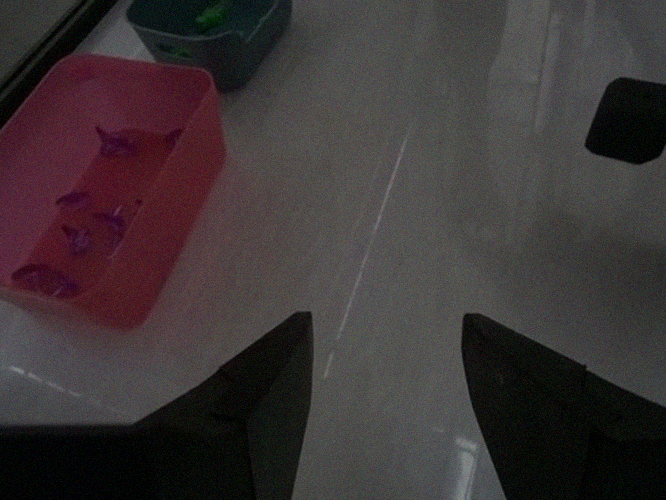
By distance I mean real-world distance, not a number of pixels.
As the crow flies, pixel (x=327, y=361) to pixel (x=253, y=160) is 6.9 inches.
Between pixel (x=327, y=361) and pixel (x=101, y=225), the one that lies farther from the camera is pixel (x=101, y=225).
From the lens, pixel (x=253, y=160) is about 14.3 inches away.
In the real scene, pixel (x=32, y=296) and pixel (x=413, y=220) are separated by 9.3 inches, point to point.
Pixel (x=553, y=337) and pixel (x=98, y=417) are 11.0 inches apart.
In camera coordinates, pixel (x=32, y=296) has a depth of 9.4 inches.
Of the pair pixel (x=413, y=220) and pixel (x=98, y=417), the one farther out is pixel (x=413, y=220).
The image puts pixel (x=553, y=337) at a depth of 10.7 inches.
